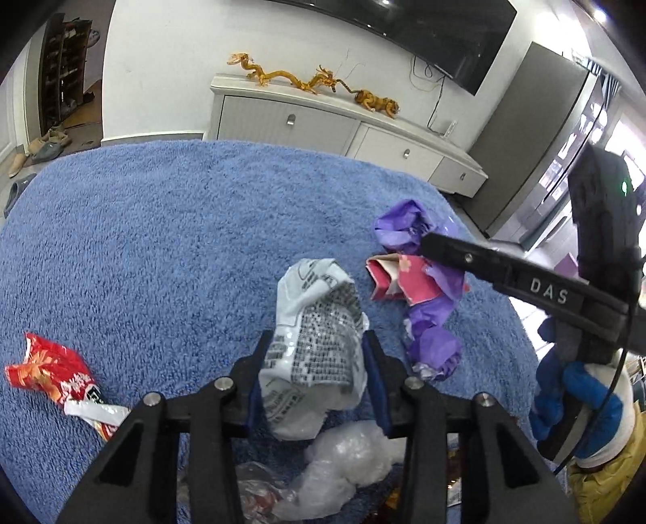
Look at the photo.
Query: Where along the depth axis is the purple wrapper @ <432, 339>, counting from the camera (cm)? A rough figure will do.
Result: about 13 centimeters
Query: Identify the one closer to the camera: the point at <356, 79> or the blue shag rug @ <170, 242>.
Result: the blue shag rug @ <170, 242>
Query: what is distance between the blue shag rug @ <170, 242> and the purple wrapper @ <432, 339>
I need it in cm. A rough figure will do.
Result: about 18 centimeters
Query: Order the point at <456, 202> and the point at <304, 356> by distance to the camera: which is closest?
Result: the point at <304, 356>
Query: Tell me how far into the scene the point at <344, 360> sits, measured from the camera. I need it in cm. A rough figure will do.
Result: about 10 centimeters
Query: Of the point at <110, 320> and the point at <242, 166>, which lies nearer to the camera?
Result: the point at <110, 320>
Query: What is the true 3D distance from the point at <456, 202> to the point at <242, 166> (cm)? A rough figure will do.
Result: about 202 centimeters
